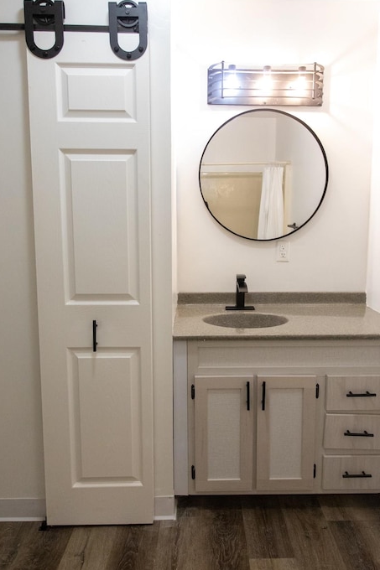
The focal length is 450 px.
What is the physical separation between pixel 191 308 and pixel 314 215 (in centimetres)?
85

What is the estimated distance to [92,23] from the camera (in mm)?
1729

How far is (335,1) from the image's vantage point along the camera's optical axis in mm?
2285

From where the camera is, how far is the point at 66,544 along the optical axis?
1.94 meters

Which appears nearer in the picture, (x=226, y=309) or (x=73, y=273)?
(x=73, y=273)

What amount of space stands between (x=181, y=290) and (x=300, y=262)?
2.27 ft

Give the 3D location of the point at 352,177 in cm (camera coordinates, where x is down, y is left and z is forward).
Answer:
(-60, -90, 243)

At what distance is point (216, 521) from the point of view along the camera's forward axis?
2.05 meters

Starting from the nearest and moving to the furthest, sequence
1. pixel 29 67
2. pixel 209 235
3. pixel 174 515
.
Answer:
pixel 29 67 < pixel 174 515 < pixel 209 235

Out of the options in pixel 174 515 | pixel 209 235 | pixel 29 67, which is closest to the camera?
pixel 29 67

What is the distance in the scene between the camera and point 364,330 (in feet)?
6.57

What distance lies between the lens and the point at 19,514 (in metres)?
2.10

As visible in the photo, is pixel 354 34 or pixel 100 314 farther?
pixel 354 34

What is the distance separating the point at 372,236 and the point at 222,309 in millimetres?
918

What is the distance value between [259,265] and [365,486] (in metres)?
1.20

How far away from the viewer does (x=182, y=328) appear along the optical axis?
2.07 meters

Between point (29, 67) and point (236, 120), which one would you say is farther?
point (236, 120)

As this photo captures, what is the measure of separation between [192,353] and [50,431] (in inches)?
27.0

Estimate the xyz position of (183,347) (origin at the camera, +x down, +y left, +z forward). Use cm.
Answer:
(27, 3, 199)

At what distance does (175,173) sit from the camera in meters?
2.38

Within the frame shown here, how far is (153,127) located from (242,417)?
51.5 inches

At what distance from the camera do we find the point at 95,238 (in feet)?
6.02

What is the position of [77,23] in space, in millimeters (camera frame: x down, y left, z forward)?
(-1025, 440, 1730)
